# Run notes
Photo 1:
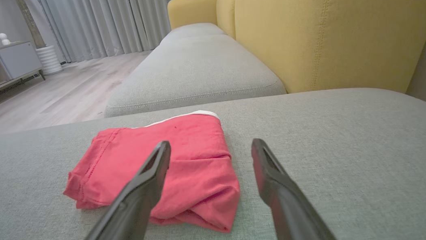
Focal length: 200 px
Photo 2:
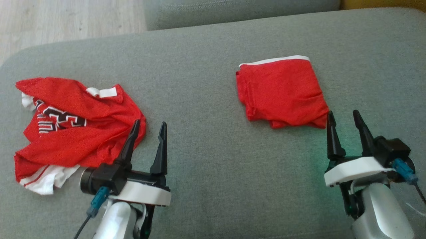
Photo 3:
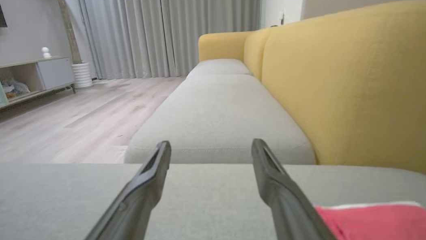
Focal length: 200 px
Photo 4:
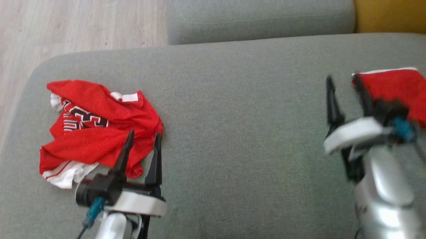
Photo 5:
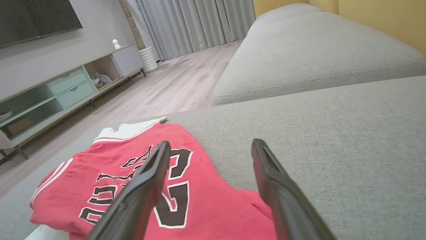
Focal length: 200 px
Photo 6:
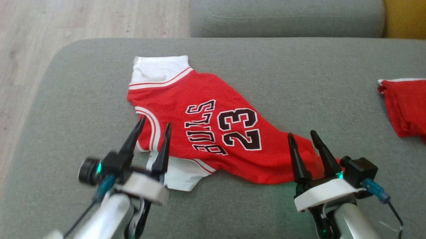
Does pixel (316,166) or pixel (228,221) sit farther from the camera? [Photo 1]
Pixel (316,166).
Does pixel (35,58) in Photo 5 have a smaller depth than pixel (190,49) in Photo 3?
Yes.
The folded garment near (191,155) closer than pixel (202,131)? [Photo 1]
Yes.
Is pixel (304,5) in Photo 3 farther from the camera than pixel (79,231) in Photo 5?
Yes.
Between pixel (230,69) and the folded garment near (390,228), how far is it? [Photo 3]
~1683 millimeters.
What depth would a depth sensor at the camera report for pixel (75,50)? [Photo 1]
~3424 millimeters.
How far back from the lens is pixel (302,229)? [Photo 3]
~61 millimeters.
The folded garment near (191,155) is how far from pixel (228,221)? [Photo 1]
~72 millimeters.
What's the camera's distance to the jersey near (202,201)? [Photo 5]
~174 millimeters.
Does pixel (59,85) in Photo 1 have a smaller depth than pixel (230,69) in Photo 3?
No.
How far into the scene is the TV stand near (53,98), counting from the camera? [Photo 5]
~1844 millimeters.
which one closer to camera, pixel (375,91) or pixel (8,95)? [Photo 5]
Pixel (375,91).
